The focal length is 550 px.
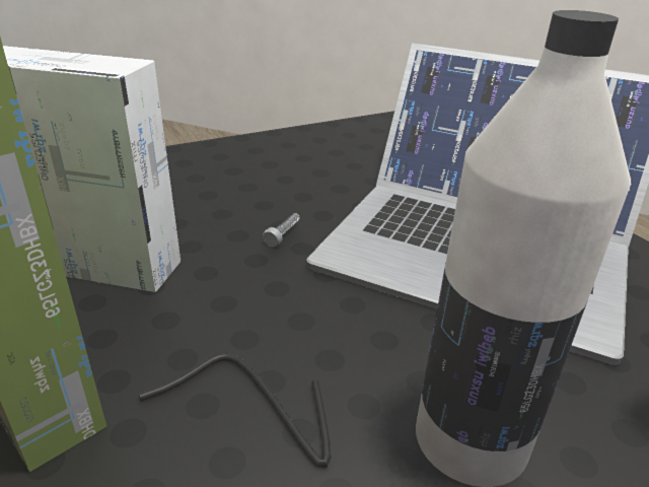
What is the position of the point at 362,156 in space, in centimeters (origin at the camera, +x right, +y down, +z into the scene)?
(6.2, -14.1, 89.0)

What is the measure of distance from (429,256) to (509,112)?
1.147 feet

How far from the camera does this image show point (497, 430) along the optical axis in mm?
361

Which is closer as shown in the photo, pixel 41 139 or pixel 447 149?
pixel 41 139

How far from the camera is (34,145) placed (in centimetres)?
50.7

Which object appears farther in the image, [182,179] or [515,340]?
[182,179]

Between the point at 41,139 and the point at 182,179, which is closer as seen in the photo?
the point at 41,139

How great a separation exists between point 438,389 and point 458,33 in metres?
2.46

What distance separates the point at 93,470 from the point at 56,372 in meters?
0.08

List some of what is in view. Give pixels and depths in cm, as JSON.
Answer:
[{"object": "box", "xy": [100, 162], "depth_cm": 50.1}, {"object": "bottle", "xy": [523, 257], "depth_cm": 29.1}, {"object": "bolt", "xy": [277, 233], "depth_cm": 64.1}]

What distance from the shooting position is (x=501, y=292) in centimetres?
30.7

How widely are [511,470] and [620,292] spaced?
0.28m

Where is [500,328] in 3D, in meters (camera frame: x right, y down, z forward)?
(0.103, 0.049, 0.318)

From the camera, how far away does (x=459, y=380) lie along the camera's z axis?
35.4 centimetres

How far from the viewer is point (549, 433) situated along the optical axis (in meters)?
0.43

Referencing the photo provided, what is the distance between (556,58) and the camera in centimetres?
26.7

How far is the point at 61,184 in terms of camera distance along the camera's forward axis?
20.64 inches

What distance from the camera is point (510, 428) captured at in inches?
14.17
